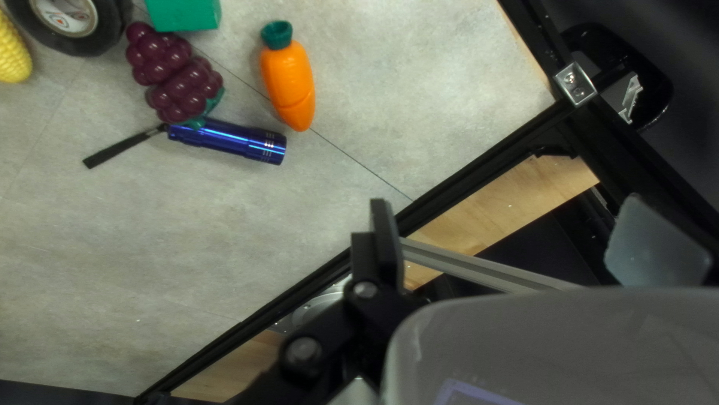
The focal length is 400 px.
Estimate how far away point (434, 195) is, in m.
0.414
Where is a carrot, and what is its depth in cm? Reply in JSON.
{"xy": [290, 82], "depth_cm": 27.1}
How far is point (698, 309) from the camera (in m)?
0.077
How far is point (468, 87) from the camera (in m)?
0.331
